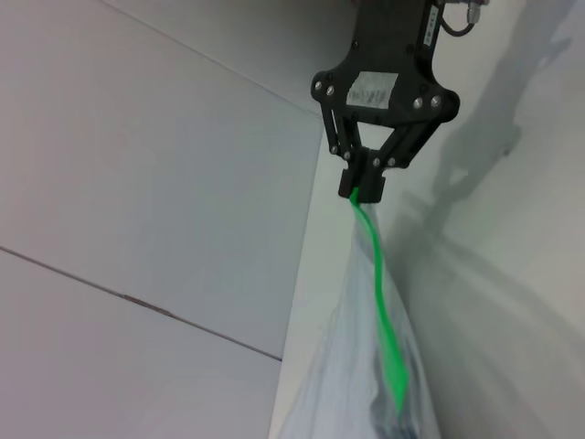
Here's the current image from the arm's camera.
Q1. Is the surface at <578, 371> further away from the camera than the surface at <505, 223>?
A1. No

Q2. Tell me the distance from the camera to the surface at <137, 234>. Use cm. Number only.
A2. 56.5

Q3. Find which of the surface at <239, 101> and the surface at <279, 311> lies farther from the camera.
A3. surface at <239, 101>

